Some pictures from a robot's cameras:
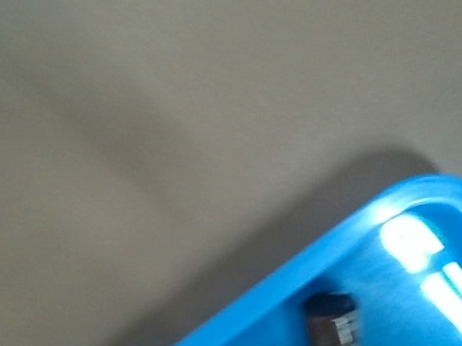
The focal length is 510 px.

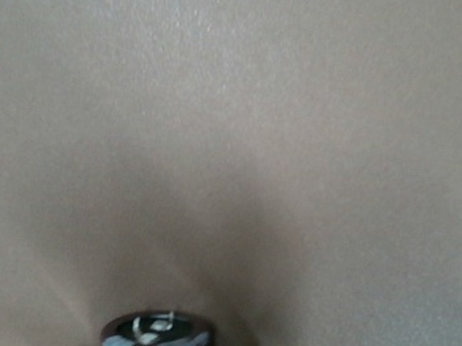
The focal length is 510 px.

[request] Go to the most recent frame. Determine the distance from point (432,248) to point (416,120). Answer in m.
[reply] 0.038 meters.
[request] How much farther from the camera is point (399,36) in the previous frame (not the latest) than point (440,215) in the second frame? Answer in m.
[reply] 0.105 meters.
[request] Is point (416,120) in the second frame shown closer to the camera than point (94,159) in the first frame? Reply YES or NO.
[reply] YES.
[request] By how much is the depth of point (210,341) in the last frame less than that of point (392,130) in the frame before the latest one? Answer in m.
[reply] 0.109 meters.
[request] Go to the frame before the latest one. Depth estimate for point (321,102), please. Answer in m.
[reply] 0.260 meters.
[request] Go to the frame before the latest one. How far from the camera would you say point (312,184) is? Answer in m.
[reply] 0.268 meters.
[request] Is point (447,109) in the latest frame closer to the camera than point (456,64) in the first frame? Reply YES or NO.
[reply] YES.
